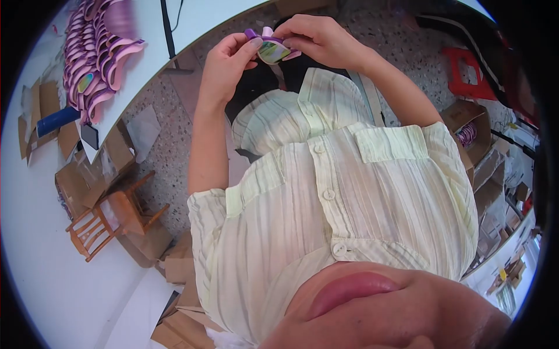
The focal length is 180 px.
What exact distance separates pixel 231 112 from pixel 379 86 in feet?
1.20

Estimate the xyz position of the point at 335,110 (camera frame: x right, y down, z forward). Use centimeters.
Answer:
(10.7, -13.0, 27.3)

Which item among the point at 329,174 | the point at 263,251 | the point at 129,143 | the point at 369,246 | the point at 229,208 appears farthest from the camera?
the point at 129,143

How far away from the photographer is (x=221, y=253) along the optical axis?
0.20 m

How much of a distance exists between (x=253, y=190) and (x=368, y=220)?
0.14 metres

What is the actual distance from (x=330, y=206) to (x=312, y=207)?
0.02 meters

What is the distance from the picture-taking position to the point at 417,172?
6.41 inches

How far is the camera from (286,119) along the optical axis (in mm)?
296

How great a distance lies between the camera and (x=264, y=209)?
200 mm

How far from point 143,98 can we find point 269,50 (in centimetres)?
115.2

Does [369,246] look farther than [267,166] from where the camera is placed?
No

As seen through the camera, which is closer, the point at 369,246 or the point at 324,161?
the point at 369,246

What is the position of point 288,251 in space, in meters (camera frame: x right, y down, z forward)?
(0.016, 0.065, 0.172)

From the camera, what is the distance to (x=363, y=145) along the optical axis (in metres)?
0.19

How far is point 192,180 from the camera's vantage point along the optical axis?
1.039ft

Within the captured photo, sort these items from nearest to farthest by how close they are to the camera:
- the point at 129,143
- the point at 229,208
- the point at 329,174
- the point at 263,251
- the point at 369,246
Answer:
the point at 369,246 < the point at 263,251 < the point at 329,174 < the point at 229,208 < the point at 129,143

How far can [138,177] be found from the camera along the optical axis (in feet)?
4.36

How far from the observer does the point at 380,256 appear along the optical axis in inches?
5.35

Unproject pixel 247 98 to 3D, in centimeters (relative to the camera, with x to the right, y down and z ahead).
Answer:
(-6.9, -24.1, 44.4)

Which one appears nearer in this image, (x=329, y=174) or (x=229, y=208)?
(x=329, y=174)

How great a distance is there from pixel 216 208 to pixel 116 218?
1487mm

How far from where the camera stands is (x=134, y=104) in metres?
0.93

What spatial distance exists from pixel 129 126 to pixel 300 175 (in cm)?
149.2
